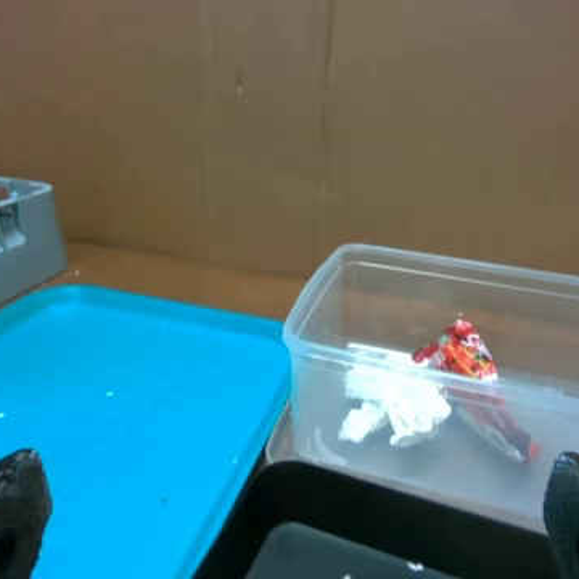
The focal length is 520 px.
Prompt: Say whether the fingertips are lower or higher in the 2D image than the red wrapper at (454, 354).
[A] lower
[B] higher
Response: A

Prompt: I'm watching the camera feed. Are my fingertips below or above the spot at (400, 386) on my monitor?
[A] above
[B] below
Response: B

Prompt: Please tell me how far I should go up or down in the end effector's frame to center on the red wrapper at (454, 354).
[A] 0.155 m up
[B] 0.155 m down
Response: B

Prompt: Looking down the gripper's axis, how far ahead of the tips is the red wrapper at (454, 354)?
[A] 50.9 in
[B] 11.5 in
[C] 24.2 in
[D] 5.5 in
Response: B

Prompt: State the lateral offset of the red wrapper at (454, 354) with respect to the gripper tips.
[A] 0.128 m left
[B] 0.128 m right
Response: B

